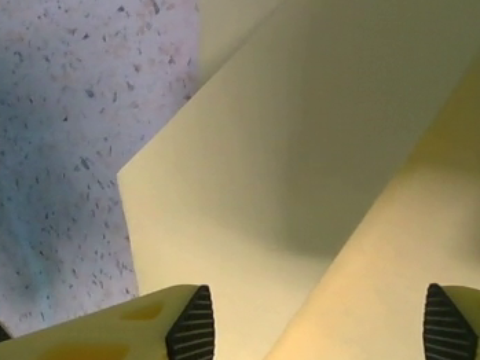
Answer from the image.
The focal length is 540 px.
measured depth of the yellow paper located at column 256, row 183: 11 centimetres
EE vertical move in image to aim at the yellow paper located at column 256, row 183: up
